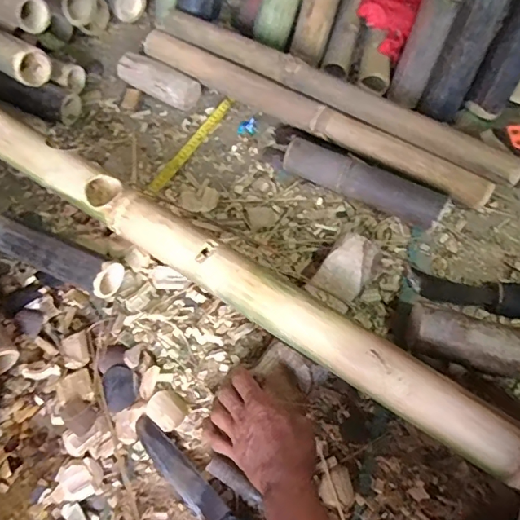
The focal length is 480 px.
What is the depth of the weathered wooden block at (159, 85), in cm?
89.4
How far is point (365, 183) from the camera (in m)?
0.728
